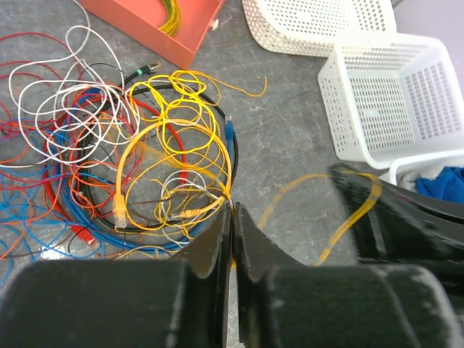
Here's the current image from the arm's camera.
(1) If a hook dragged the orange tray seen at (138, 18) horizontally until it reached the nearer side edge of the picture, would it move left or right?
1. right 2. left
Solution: 2. left
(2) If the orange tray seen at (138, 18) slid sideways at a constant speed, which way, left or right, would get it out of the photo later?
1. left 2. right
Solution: 2. right
